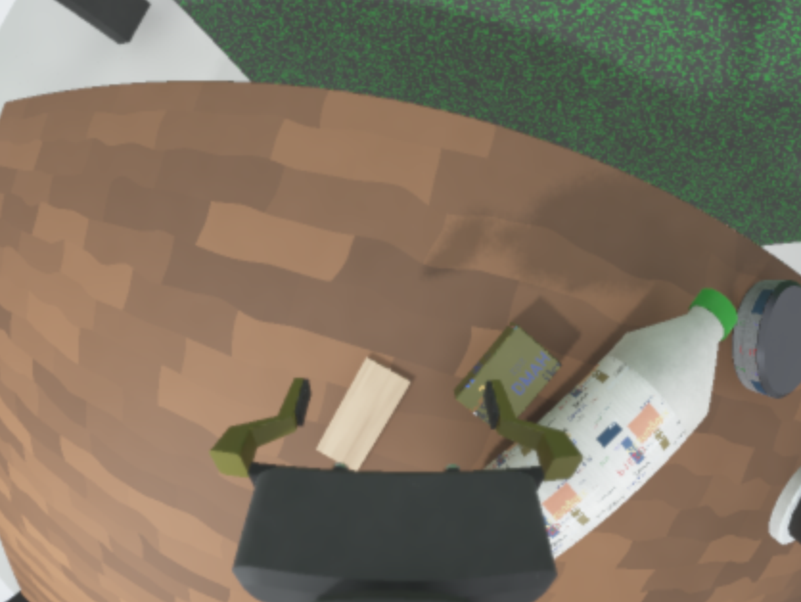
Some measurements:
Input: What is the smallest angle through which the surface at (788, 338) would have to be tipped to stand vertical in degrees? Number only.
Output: 90
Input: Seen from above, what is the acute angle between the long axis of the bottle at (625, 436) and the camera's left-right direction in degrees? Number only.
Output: 44
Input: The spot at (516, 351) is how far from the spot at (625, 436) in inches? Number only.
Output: 3
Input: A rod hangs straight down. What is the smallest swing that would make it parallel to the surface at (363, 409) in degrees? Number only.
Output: 90
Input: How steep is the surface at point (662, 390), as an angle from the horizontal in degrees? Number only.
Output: 29
